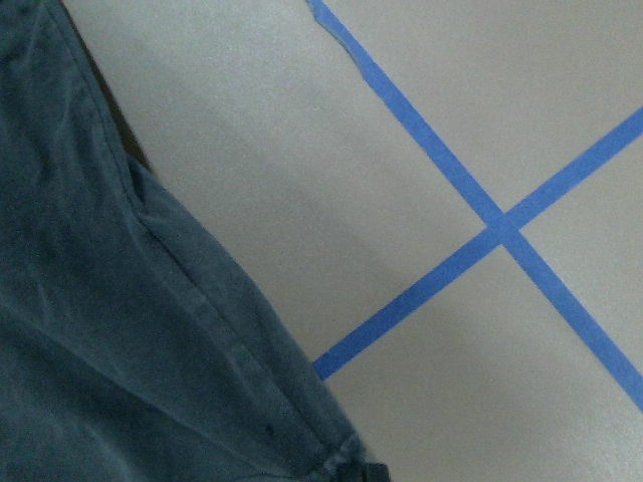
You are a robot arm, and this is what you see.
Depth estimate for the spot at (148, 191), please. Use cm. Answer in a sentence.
From the lens, the spot at (148, 191) is about 22.8 cm away.

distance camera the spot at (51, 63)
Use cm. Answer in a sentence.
The image puts the spot at (51, 63) at a depth of 25.1 cm.

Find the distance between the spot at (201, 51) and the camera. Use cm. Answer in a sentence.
The spot at (201, 51) has a depth from the camera of 24.8 cm.

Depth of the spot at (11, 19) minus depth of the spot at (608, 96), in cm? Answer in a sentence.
Depth-wise, the spot at (11, 19) exceeds the spot at (608, 96) by 3.4 cm.

